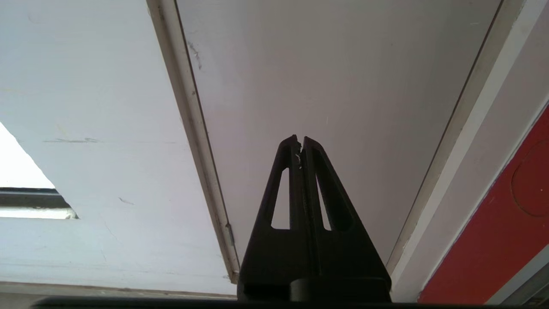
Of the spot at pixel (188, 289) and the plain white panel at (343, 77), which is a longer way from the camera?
spot at pixel (188, 289)
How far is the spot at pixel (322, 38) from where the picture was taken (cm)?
47.7
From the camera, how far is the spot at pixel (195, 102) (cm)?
58.1
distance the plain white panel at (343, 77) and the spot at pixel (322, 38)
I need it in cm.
8.2
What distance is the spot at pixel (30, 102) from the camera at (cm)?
57.8
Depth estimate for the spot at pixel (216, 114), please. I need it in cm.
59.5
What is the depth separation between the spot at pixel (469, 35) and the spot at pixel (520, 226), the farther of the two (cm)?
7.8
